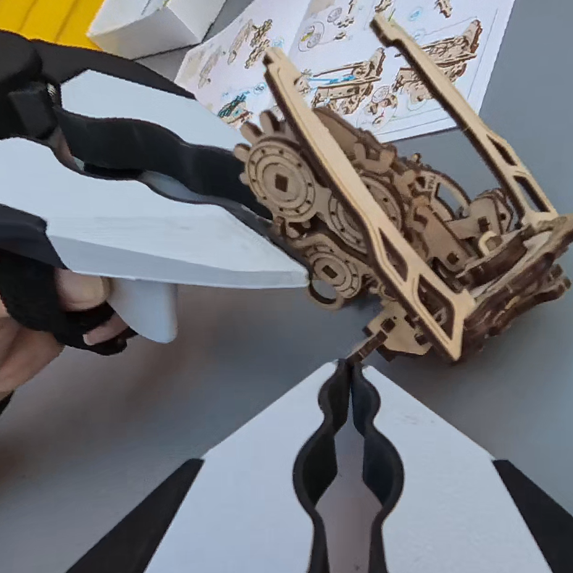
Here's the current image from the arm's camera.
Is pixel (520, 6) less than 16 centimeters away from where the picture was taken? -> no
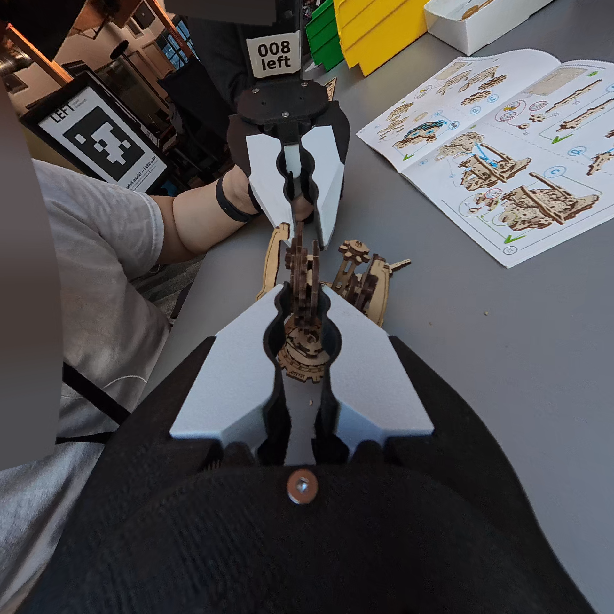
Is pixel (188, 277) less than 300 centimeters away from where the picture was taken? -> yes
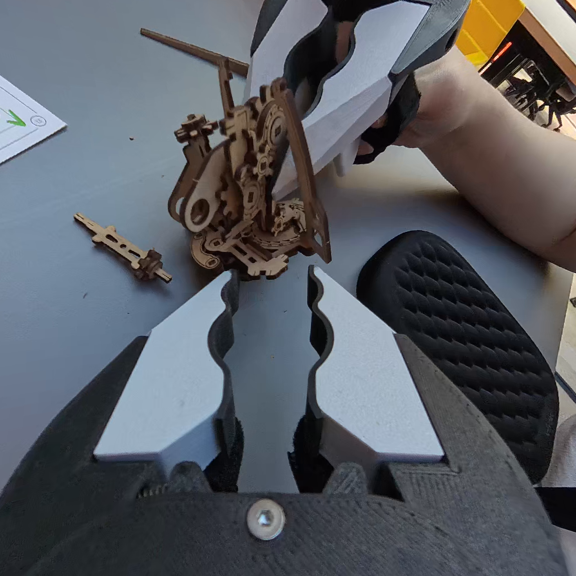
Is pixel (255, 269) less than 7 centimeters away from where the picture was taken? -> no
